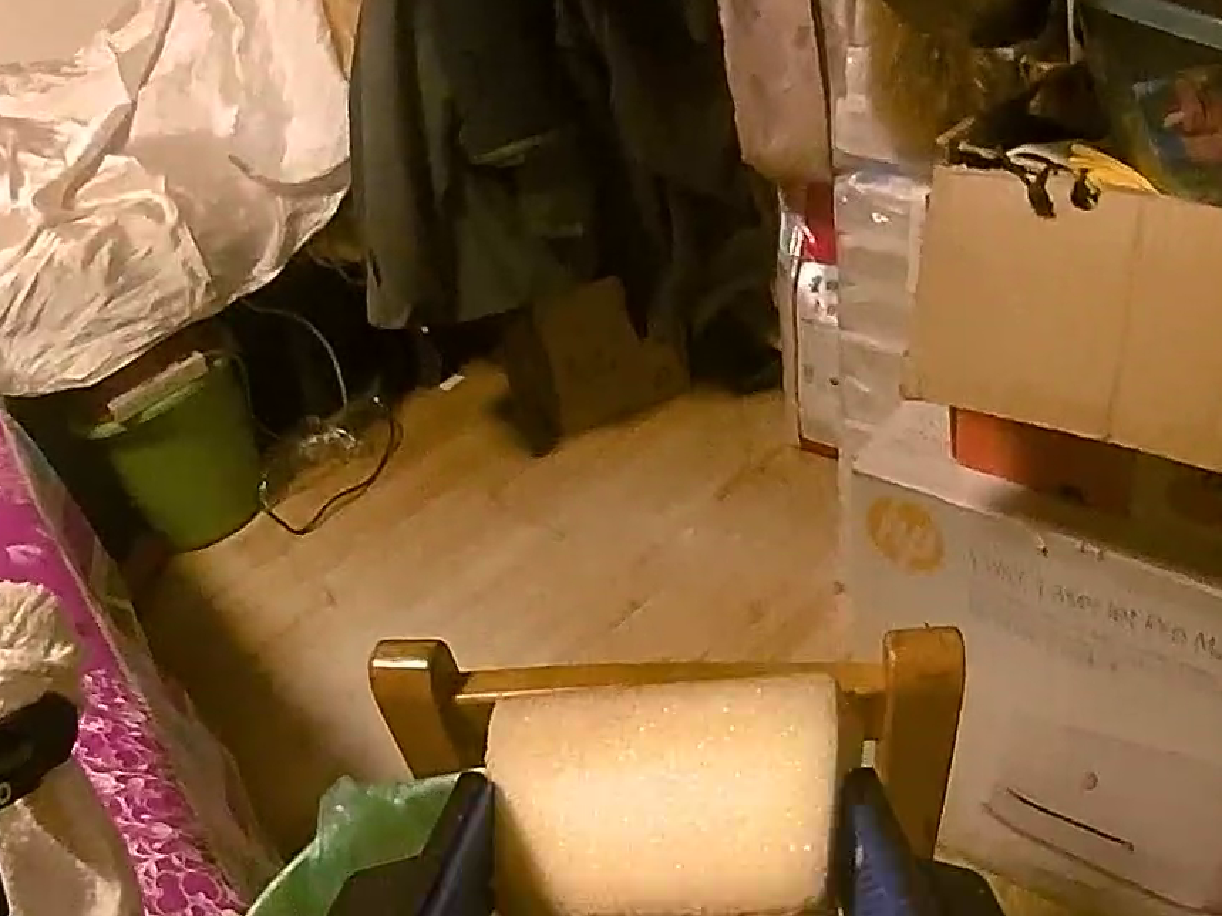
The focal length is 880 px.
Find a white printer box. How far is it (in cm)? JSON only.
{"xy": [1177, 757], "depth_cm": 56.3}
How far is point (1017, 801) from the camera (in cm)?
70.9
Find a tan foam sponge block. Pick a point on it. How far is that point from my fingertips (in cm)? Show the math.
Where the fingertips would meet: at (674, 811), depth ≈ 12.9 cm
Tan foam sponge block: at (647, 802), depth ≈ 11.6 cm
Ahead = object depth − fingertip depth = 11.6 − 12.9 = -1.3 cm
Right of the fingertips ≈ -0.4 cm
Down from the fingertips ≈ -0.5 cm
Distance = √(ahead² + right² + down²) = √((-1.3)² + (-0.4)² + (-0.5)²) = 1.4 cm
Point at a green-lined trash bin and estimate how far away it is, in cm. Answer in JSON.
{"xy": [181, 443], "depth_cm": 129.0}
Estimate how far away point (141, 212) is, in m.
1.111
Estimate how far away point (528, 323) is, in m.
1.389
